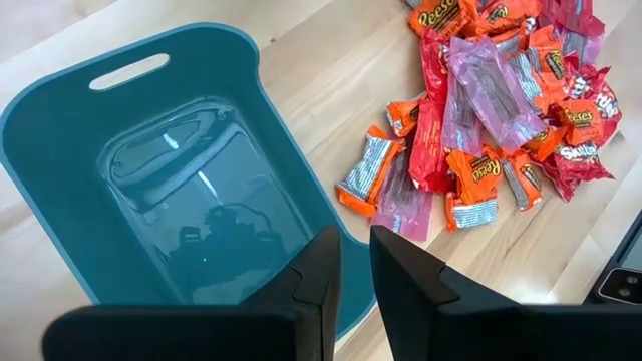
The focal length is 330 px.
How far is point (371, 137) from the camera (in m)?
0.295
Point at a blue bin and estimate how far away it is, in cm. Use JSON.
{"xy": [191, 201], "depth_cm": 24.9}
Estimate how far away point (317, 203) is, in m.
0.241
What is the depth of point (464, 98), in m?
0.310
